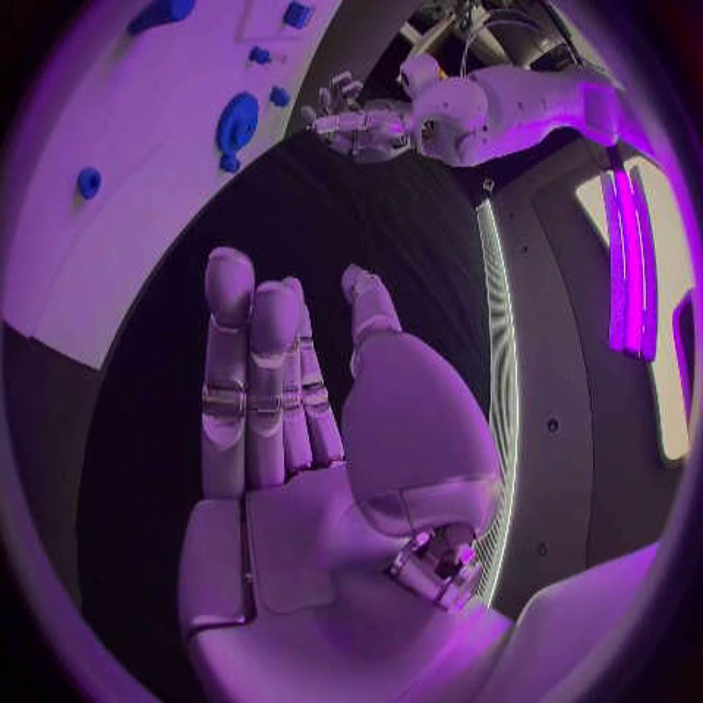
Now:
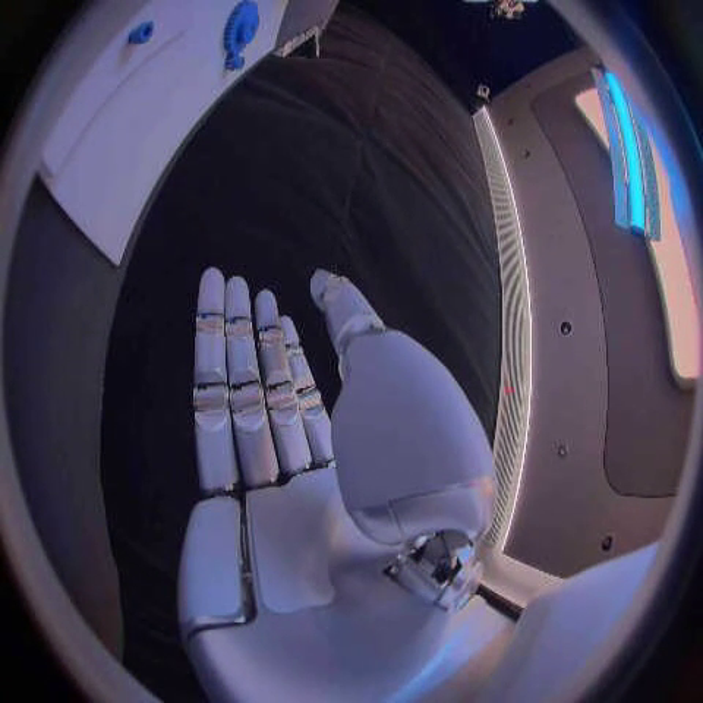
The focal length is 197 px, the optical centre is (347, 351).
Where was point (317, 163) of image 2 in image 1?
[319, 248]
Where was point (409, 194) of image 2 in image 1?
[406, 288]
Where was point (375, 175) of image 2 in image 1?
[375, 266]
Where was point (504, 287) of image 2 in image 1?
[493, 380]
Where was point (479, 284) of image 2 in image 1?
[468, 379]
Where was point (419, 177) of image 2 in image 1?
[418, 271]
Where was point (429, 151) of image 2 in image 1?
[431, 243]
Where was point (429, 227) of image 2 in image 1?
[423, 323]
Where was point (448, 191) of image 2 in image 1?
[446, 284]
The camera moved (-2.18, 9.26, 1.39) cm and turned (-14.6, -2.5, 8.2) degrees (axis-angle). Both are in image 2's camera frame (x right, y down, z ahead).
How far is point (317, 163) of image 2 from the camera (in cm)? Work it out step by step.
Match in image 1: (319, 248)
Lens distortion: too large to triangulate
Depth ≈ 61.0 cm
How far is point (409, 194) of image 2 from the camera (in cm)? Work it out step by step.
Match in image 1: (406, 288)
Lens distortion: too large to triangulate
Depth ≈ 84.3 cm
